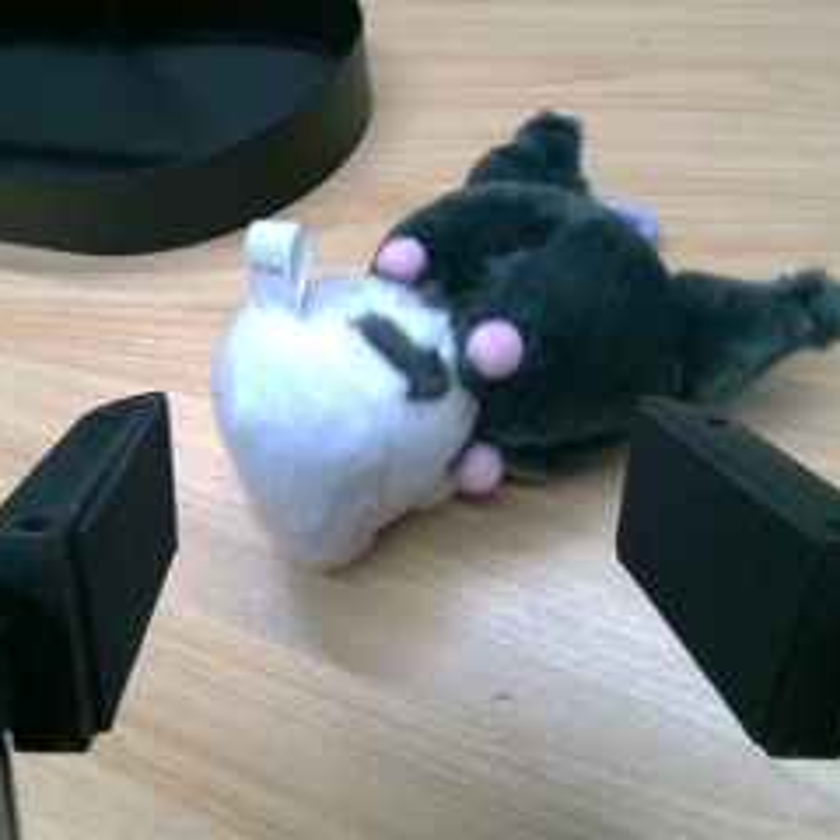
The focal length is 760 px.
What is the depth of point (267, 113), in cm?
29.6
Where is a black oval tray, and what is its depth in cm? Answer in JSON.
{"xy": [85, 127], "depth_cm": 31.5}
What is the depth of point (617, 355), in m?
0.148
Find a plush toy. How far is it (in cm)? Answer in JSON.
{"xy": [456, 369], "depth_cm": 14.5}
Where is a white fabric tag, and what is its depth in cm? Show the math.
Location: (278, 246)
Edges: (278, 222), (278, 302)
Size in pixels = 302 - 222 = 80 px
Actual size ~ 1.4 cm
Depth = focal length * actual size / size in pixels = 760 * 1.4 / 80 = 13.3 cm
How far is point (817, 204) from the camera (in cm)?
21.4
